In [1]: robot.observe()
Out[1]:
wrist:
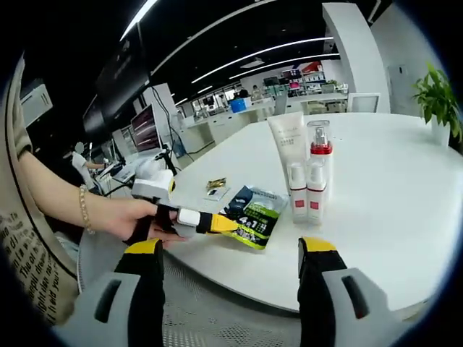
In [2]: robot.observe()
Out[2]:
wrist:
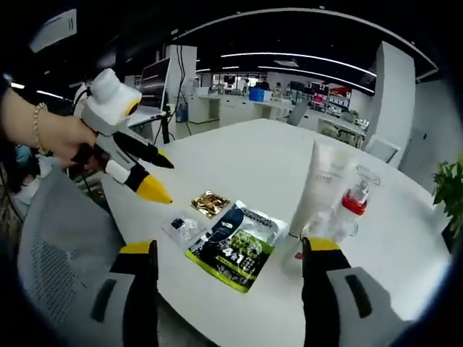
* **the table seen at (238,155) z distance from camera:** 52.9 cm
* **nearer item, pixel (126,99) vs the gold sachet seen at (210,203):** pixel (126,99)
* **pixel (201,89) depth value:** 321.9 cm
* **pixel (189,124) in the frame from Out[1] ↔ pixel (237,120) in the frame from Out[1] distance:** 143.7 cm
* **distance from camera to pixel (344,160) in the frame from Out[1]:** 36.0 cm
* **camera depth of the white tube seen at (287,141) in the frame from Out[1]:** 23.6 cm
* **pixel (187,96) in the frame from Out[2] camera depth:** 340.0 cm
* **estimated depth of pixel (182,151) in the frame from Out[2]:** 54.2 cm
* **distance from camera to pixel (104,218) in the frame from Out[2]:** 24.4 cm
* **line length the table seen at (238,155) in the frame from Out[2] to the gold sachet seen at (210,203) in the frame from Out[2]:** 25.5 cm
